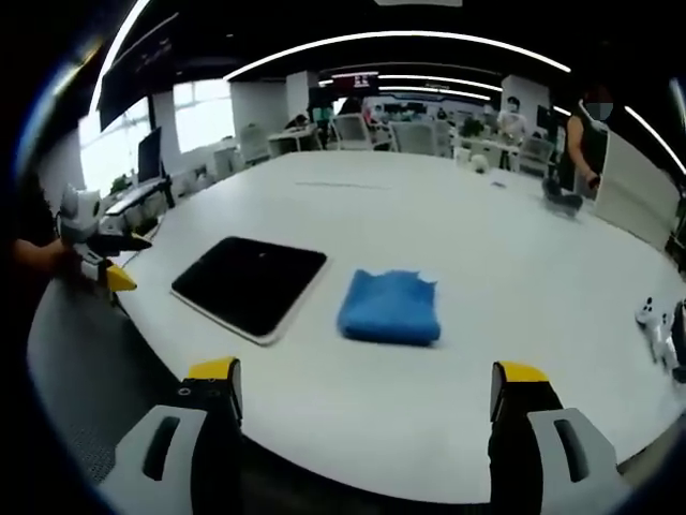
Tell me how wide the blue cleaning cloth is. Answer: Around 9.8 cm
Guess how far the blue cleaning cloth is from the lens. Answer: Around 22.3 cm
